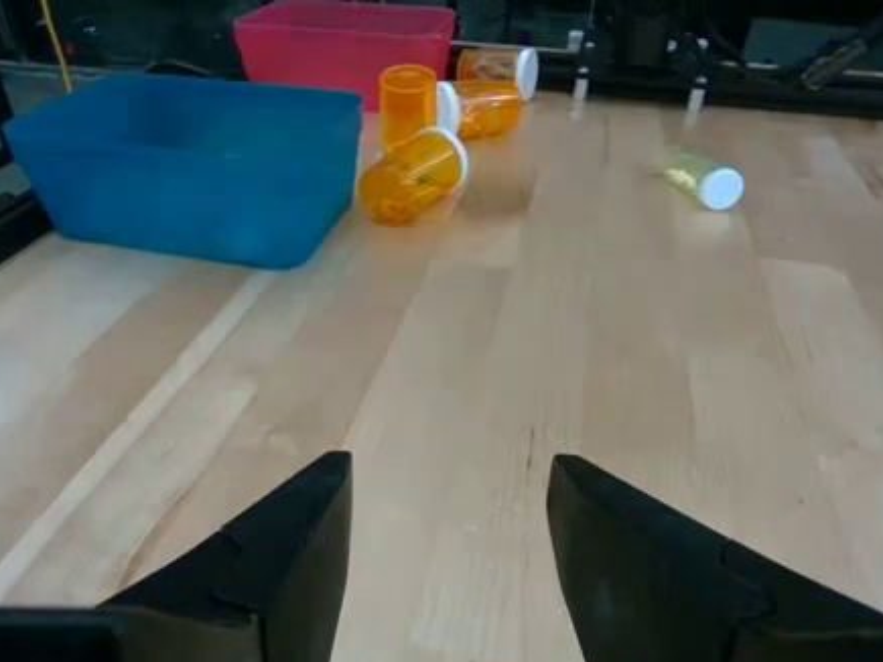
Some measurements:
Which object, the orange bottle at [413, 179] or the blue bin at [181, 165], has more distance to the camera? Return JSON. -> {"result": "orange bottle"}
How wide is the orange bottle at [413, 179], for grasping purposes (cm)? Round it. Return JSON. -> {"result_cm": 4}
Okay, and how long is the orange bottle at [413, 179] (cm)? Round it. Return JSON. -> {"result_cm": 8}
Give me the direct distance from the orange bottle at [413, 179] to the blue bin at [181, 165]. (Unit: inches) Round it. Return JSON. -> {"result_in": 6}
